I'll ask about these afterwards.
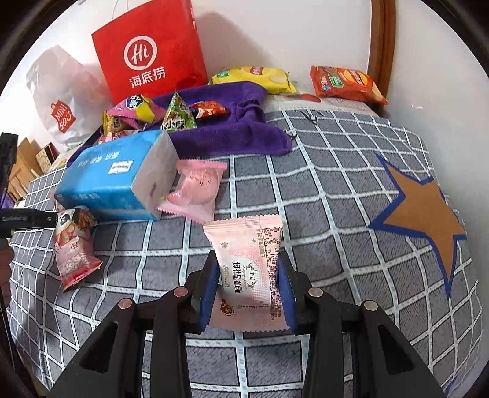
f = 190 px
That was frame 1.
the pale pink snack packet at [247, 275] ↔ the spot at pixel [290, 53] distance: 51.2 cm
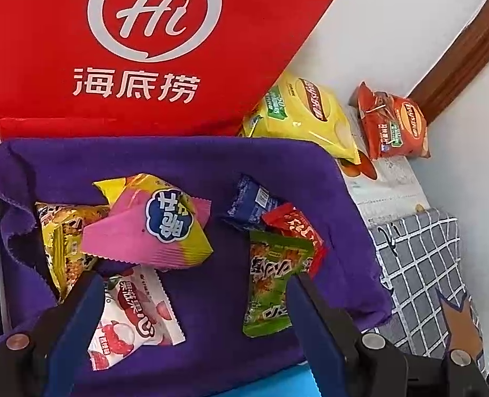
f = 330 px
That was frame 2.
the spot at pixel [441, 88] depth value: 54.2 cm
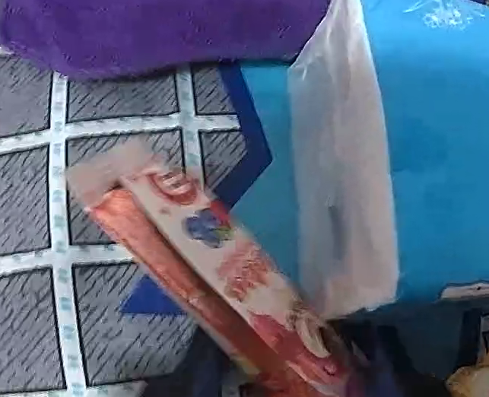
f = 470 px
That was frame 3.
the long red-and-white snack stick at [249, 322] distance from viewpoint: 9.9 cm
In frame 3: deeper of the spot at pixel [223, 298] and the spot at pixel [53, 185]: the spot at pixel [53, 185]
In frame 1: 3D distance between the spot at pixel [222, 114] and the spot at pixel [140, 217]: 19.2 cm
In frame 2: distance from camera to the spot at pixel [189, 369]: 21.4 cm
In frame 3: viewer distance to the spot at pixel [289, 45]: 14.3 cm
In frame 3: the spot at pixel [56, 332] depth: 11.7 cm
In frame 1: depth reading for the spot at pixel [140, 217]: 16.5 cm
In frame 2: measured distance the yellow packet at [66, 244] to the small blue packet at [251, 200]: 17.2 cm
